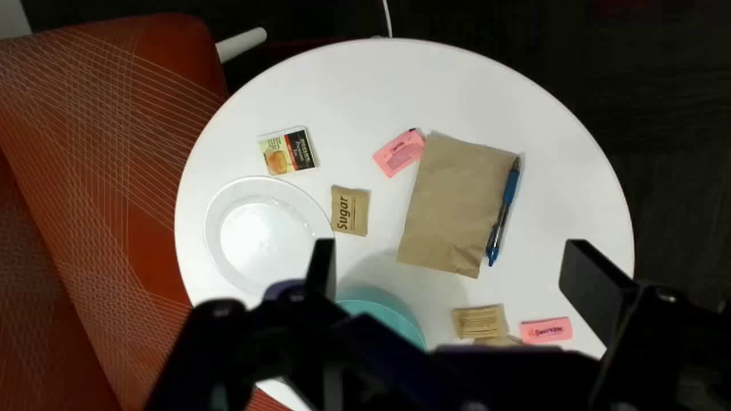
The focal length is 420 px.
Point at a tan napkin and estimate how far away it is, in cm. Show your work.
Location: (457, 205)
Opposite edges: (438, 269), (472, 143)
Size in the image = sqrt((472 - 438)**2 + (269 - 143)**2) = 131 px
True size ~ 15.5 cm
Depth = focal length * true size / size in the image = 420 * 15.5 / 131 = 49.7 cm
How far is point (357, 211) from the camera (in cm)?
51.6
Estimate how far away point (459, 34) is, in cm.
110.7
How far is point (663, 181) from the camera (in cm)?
116.4
